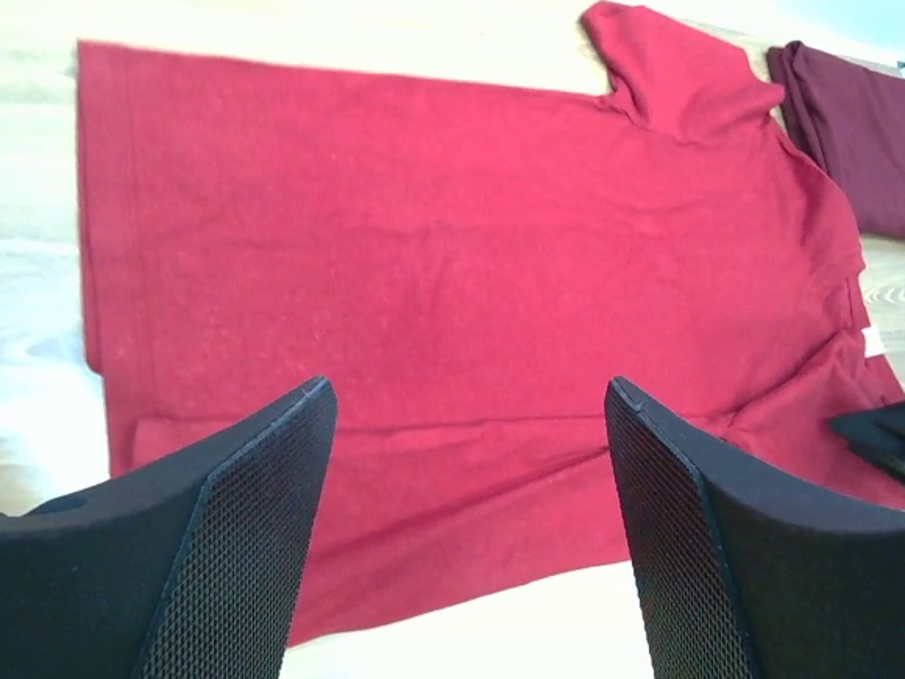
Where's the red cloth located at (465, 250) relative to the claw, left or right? Left.
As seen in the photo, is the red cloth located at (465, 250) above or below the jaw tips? Above.
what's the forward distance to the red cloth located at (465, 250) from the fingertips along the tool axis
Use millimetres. About 234 millimetres.
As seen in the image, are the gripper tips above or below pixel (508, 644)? Above.
